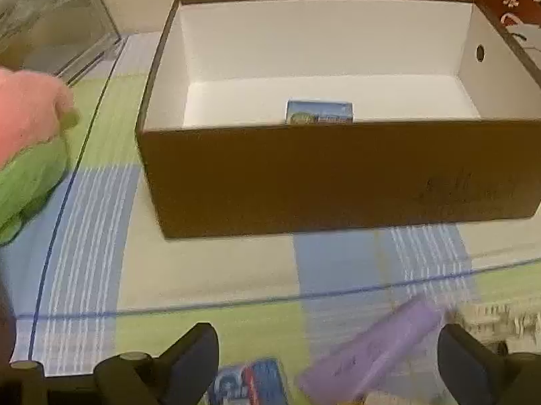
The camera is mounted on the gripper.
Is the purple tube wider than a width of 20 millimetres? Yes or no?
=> Yes
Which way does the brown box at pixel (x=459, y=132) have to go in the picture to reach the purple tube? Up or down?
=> Down
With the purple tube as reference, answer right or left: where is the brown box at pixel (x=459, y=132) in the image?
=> Right
